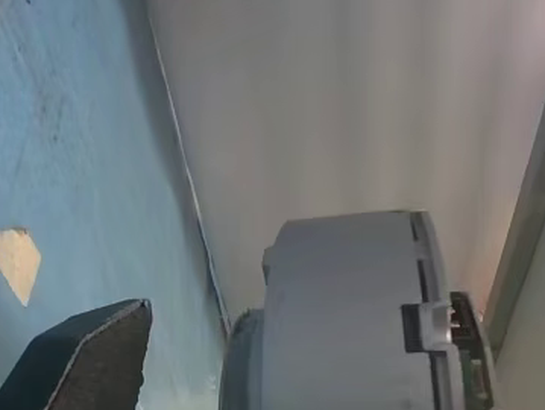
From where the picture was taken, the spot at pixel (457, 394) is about eight centimetres away.
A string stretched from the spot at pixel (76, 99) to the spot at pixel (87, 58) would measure four centimetres.
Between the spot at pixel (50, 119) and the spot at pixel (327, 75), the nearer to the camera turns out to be the spot at pixel (50, 119).
